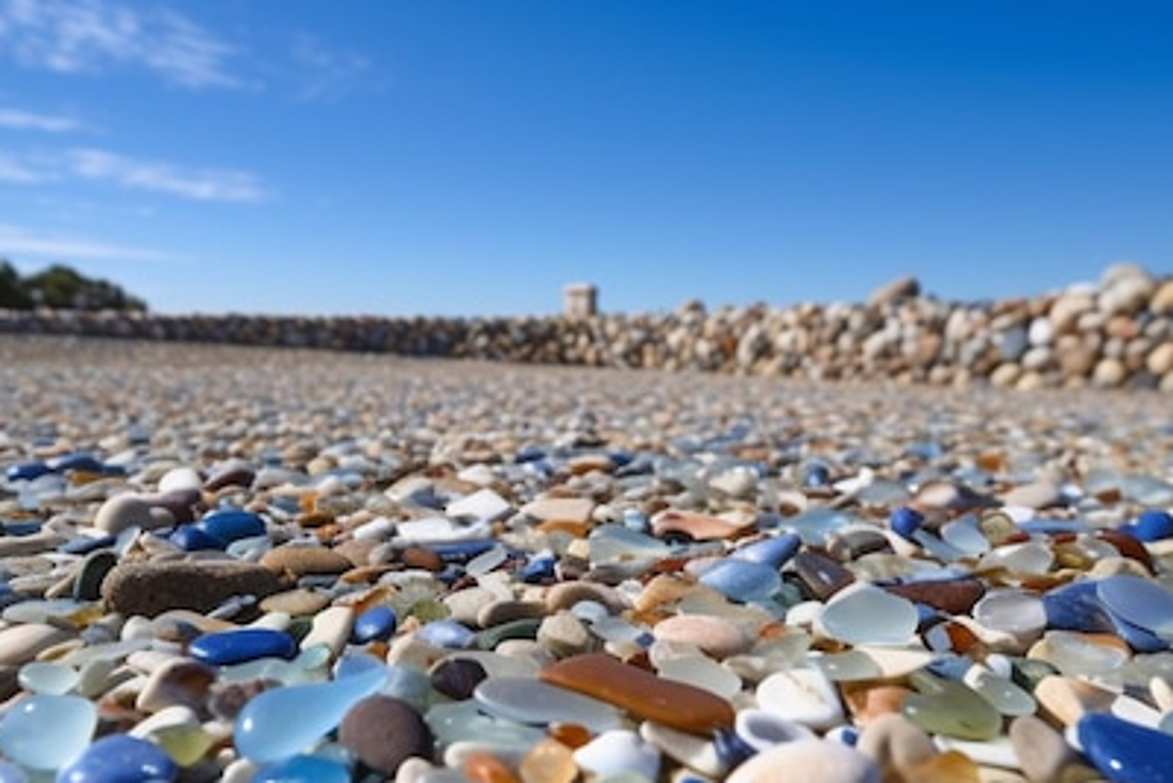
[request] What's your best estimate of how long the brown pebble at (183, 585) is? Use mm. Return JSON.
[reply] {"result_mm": 42}
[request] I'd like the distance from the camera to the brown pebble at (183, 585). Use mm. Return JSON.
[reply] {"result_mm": 249}
